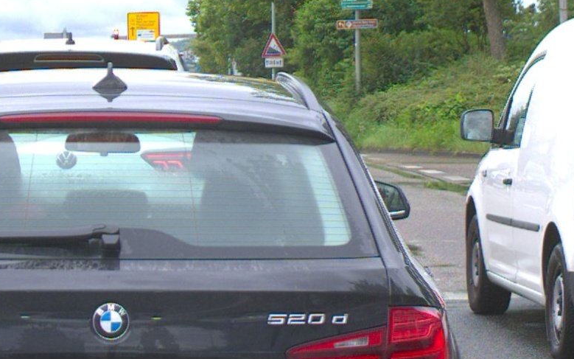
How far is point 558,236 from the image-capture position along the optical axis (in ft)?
43.6

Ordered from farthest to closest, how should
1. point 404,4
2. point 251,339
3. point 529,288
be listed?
point 404,4
point 529,288
point 251,339

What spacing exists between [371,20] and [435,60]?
1806 millimetres

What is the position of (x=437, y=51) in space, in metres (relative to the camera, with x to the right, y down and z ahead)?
(3.64, -3.10, 61.60)

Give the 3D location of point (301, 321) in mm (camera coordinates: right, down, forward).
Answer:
(33, 312, 5628)

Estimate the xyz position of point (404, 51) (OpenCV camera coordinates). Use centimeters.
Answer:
(285, -308, 6116)

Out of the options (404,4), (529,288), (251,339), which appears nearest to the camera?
(251,339)

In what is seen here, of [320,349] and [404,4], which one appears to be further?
[404,4]

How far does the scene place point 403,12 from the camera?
65.5 m

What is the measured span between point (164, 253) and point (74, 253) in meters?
0.23

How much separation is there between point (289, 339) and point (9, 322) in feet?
2.06

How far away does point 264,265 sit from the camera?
5673 mm

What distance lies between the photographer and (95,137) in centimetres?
603

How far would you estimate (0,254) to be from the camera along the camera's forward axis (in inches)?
255

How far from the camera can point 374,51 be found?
65.6 metres

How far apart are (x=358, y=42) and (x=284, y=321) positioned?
6066cm

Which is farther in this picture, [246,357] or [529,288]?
[529,288]

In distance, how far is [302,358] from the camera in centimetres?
564

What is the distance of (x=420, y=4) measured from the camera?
64.9 m

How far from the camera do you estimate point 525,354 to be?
13278 millimetres

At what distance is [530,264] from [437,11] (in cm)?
5103

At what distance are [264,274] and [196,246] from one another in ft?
0.70
